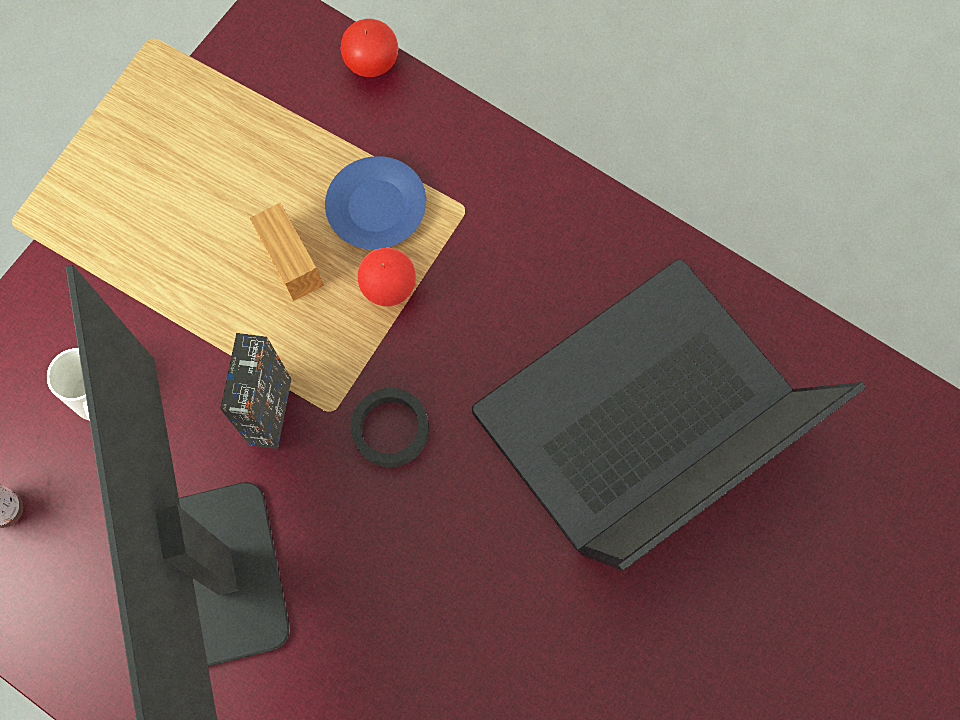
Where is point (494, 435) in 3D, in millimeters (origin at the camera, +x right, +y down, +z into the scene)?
(19, 98, 1796)

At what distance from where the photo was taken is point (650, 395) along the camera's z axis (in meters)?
1.803

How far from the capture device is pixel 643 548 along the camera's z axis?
5.042ft

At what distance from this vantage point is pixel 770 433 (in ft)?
5.397

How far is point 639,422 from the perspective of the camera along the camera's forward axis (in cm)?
179.2

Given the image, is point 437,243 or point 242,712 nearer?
point 242,712

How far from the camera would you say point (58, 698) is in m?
1.728

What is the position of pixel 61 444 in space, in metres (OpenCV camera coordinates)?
(-0.554, 0.112, 1.830)

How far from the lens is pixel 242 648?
172.7cm

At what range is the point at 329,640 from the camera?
68.34 inches

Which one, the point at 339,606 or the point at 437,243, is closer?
the point at 339,606

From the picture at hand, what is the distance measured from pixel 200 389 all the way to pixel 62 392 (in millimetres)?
177

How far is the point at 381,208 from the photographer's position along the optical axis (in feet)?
6.267

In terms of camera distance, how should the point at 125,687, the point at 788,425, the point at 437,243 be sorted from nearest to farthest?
the point at 788,425
the point at 125,687
the point at 437,243

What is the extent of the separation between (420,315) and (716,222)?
3.387 ft

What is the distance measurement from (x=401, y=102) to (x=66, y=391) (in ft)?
2.009

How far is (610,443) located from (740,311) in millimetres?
257
